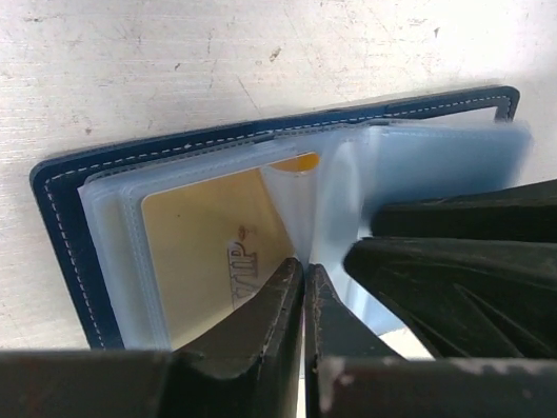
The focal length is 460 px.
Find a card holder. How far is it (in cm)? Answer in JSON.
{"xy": [60, 174], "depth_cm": 11.4}
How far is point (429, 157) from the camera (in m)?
0.157
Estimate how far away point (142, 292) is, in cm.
14.0
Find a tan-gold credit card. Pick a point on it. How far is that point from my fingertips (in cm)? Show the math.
Where the fingertips would meet: at (303, 271), depth ≈ 14.9 cm
Tan-gold credit card: at (215, 229), depth ≈ 14.2 cm
Ahead = object depth - fingertip depth = 14.2 - 14.9 = -0.7 cm
Right of the fingertips ≈ -2.7 cm
Down from the fingertips ≈ -1.4 cm
Total distance = √(ahead² + right² + down²) = √((-0.7)² + (-2.7)² + (-1.4)²) = 3.1 cm
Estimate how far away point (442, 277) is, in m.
0.127
